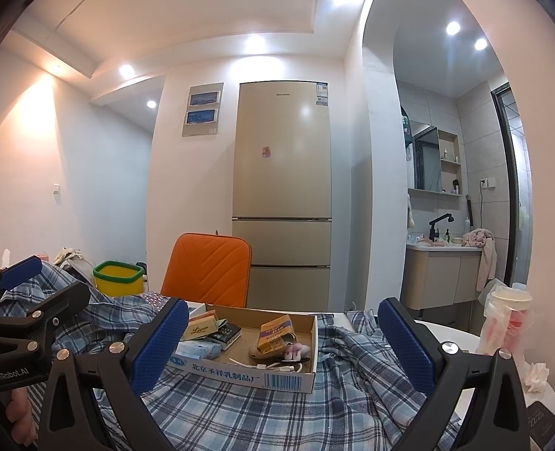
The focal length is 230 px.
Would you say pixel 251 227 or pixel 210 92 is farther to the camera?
pixel 210 92

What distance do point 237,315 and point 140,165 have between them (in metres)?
3.481

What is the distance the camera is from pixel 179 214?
1.705 metres

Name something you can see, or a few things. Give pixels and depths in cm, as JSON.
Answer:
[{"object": "bathroom vanity", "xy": [440, 275], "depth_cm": 117.4}]

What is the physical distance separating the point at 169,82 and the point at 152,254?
5.304 feet

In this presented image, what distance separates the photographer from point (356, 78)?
133.6 cm

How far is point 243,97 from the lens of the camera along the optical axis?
115.4 centimetres

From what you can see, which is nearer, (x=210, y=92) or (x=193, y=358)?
(x=193, y=358)

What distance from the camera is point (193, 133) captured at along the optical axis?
5.531 ft

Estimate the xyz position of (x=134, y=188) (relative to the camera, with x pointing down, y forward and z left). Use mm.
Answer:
(-577, 2932, 2163)

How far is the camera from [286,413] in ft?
0.675

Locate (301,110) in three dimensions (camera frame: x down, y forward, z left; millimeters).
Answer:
(-636, 1143, -131)

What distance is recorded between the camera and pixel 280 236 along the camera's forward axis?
1.160 metres

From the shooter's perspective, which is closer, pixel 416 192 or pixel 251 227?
pixel 251 227

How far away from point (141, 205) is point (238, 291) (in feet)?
10.674

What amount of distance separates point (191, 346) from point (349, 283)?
147.3cm

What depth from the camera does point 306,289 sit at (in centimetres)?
115.8

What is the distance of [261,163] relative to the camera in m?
1.159
